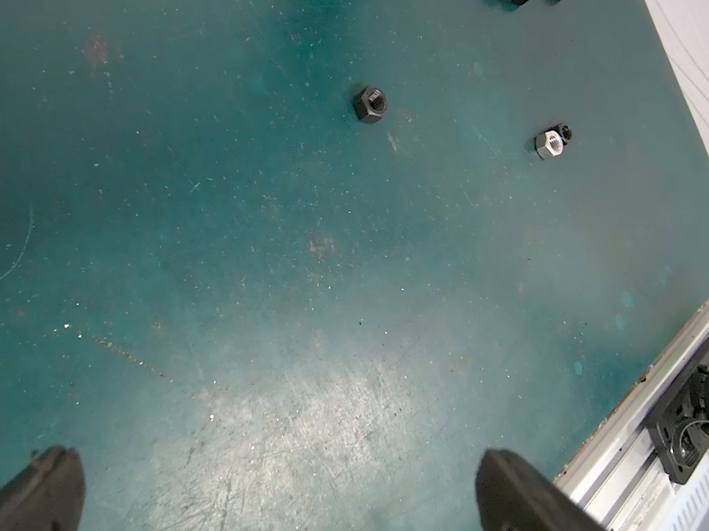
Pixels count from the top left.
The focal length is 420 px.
Estimate the camera's range to the spot at pixel (4, 116). Reply in plain English.
Answer:
Around 19.9cm.
Verify: the spot at pixel (3, 236) has smaller depth from the camera than the lone black nut @ (370, 105).
Answer:
yes
What's the z-distance of the spot at pixel (533, 133) from the camera? Reply in plain English.
Answer:
The spot at pixel (533, 133) sits about 45.4cm away.
Which sits in front relative to the camera, the spot at pixel (671, 224) or the spot at pixel (178, 196)? Reply in plain English.
Answer:
It looks like the spot at pixel (178, 196) is nearer.
At what distance from the camera does the spot at pixel (410, 167) appear? Reply in plain English.
Answer:
I'd estimate 35.8cm.
How far from the camera would you say the spot at pixel (411, 275) is? Reply in plain English.
Answer:
34.5cm or so.
What's the 3D distance the spot at pixel (410, 167) to the lone black nut @ (370, 105)? Reply in plain English.
Answer:
Estimated: 6.0cm.
